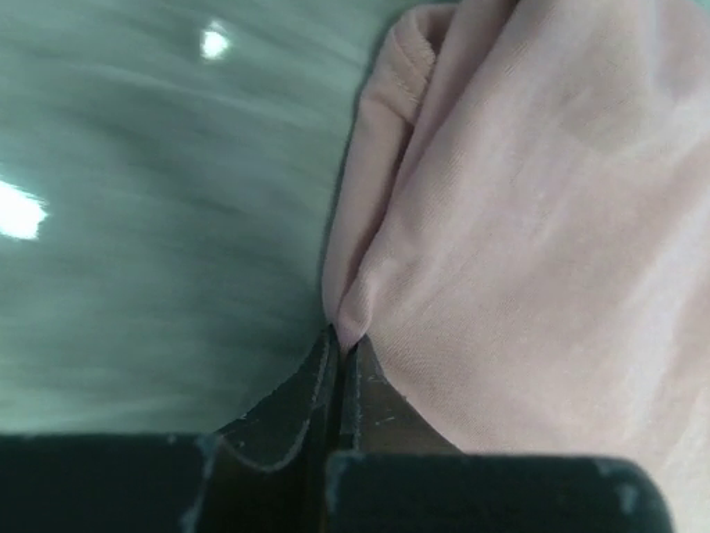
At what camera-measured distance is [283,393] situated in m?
0.10

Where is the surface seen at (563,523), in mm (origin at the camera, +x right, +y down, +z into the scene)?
(12, 15, 30)

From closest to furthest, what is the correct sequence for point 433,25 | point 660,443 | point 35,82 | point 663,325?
1. point 35,82
2. point 433,25
3. point 663,325
4. point 660,443

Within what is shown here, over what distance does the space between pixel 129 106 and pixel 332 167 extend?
0.05 metres

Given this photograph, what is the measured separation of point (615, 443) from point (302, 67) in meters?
0.18

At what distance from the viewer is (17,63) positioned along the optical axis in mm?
106

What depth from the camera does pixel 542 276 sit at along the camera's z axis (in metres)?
0.16

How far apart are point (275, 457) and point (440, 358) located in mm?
98

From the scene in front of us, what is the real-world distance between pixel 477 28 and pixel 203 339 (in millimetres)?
103

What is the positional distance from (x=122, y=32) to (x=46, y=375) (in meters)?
0.08

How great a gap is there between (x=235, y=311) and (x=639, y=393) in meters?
0.15

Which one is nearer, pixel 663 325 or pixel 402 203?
pixel 402 203

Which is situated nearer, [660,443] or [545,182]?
[545,182]

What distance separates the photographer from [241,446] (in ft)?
0.24

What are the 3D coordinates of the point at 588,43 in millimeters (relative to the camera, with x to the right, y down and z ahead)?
(58, -56, 134)

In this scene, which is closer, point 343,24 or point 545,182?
point 343,24

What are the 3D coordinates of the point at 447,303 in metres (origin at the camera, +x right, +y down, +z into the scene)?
(0.026, 0.010, 0.153)

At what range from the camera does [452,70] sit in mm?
131

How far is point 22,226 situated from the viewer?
0.12m

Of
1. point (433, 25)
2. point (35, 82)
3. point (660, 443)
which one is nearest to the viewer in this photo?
point (35, 82)

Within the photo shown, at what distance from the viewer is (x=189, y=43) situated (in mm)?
115

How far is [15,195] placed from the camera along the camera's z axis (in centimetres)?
11.5

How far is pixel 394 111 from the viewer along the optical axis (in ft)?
0.44
